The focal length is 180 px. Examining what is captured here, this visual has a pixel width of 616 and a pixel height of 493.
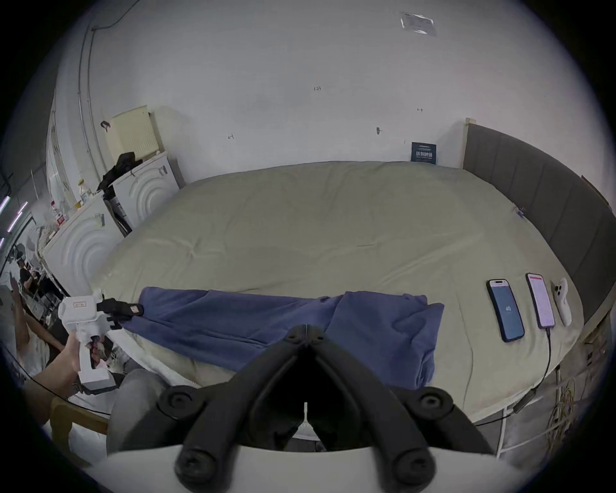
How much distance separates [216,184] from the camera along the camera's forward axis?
1.010m

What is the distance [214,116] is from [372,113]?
105.7cm

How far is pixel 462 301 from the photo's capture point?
0.863ft

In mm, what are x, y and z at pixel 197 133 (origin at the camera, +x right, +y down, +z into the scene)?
(-844, -865, 1046)

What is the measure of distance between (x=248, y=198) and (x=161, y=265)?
17.10 inches

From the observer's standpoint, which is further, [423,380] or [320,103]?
[320,103]

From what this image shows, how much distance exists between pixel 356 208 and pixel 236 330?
464mm

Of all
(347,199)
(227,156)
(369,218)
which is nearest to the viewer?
(369,218)

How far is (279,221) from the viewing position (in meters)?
0.544

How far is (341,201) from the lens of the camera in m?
0.591

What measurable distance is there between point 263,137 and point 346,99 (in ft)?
1.905

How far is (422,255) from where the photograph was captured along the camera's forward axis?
363 mm

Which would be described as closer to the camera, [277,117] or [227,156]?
[277,117]

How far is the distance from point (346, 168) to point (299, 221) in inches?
20.84

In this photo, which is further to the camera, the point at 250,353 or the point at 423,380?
the point at 250,353

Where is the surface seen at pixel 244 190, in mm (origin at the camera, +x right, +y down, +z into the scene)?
(-306, -272, 815)

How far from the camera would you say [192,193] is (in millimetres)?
972

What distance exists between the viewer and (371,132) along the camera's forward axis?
3.024 ft

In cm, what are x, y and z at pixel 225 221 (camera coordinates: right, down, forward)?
(-29.1, -8.9, 59.6)

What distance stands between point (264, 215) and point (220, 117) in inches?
39.37

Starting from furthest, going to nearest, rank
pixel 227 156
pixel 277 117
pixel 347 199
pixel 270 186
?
pixel 227 156, pixel 277 117, pixel 270 186, pixel 347 199

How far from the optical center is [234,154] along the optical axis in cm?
114.5

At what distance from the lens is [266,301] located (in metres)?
0.320
